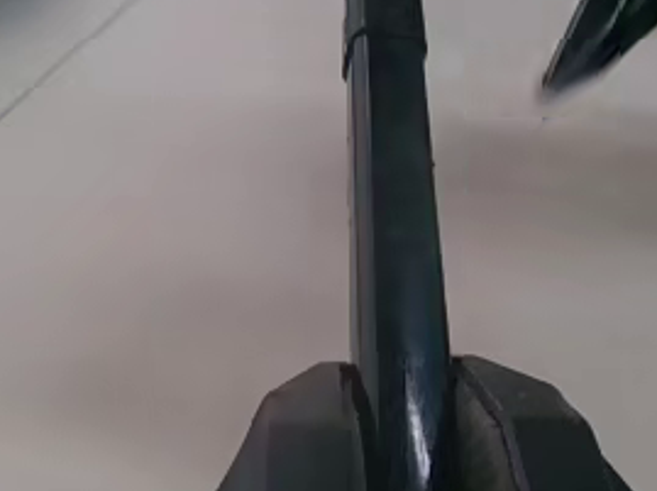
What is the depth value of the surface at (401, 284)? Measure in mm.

97 millimetres.

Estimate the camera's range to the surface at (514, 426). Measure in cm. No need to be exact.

Approximately 8 centimetres.

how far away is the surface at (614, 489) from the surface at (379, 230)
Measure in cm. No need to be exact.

Estimated: 4 centimetres.

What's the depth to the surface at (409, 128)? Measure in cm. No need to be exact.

Maybe 11 centimetres.

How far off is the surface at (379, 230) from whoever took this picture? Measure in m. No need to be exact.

Estimated at 0.10 metres.

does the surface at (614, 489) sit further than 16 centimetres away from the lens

No.

